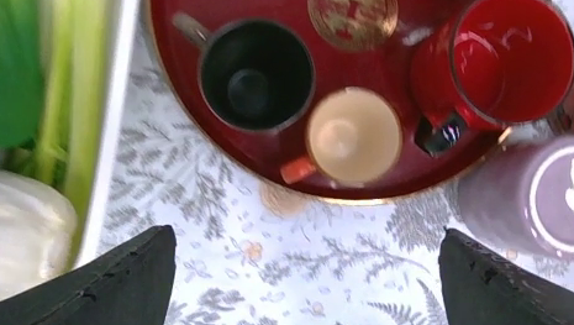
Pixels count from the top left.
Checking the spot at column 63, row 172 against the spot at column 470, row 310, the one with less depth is the spot at column 470, row 310.
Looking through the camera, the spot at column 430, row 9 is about 16.3 inches away.
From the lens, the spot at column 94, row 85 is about 14.3 inches away.
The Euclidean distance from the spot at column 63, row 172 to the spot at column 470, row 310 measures 12.5 inches.
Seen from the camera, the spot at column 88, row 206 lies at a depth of 12.3 inches.
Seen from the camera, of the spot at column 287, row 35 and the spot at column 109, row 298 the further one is the spot at column 287, row 35.
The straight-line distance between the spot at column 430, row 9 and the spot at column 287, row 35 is 6.1 inches.
